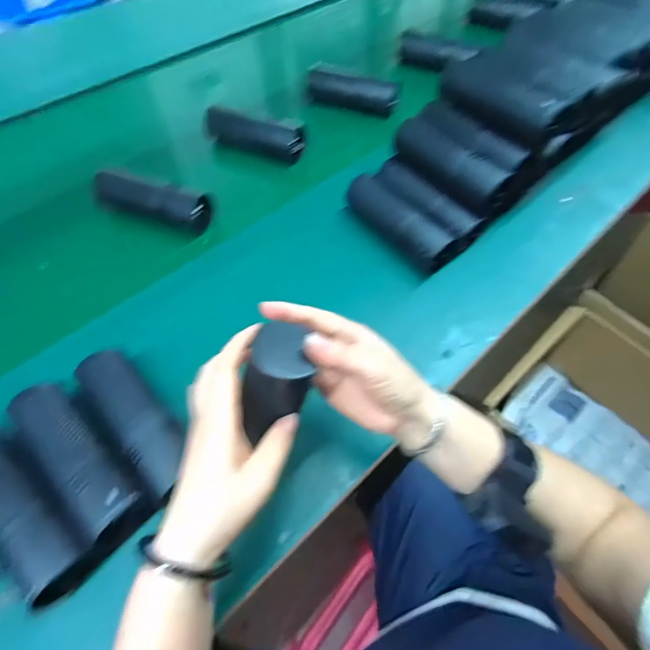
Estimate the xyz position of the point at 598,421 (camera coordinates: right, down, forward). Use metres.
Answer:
(0.719, 0.251, 1.035)

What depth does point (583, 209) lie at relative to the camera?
585 millimetres

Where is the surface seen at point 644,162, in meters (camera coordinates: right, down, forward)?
(0.513, -0.261, 0.616)

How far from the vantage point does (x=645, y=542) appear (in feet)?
0.95

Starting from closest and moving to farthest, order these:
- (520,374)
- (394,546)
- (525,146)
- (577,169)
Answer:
(525,146)
(394,546)
(577,169)
(520,374)

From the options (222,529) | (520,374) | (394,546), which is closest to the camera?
(222,529)

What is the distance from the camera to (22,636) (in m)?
0.47

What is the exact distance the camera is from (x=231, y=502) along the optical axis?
0.25m

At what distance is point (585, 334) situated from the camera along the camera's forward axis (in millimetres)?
952

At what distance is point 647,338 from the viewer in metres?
0.86

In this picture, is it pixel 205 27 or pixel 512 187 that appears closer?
pixel 512 187

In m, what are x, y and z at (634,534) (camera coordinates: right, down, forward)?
(0.230, 0.155, 0.296)

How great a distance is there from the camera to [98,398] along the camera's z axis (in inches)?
15.31

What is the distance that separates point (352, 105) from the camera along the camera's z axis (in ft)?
2.27

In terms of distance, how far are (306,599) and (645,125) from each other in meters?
1.13

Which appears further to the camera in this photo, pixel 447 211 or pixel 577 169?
pixel 577 169

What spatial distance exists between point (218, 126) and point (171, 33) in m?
0.72

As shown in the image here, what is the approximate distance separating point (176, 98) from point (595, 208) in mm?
1802

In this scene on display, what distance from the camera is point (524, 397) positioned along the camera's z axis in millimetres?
1023

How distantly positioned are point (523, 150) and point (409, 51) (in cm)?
39.9

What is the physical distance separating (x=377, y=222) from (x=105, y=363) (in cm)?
36.8

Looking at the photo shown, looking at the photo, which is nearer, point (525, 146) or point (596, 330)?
point (525, 146)

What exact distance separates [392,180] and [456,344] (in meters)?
0.24
